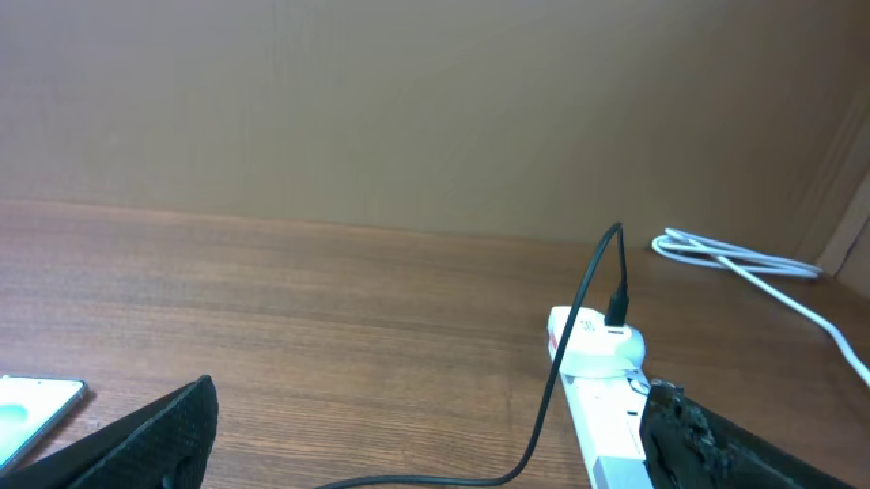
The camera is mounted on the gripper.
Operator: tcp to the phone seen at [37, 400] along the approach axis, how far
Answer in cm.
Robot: 16.1 centimeters
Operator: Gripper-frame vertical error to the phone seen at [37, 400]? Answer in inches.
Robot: 6.2 inches down
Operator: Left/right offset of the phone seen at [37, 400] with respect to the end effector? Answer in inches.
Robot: 11.0 inches left
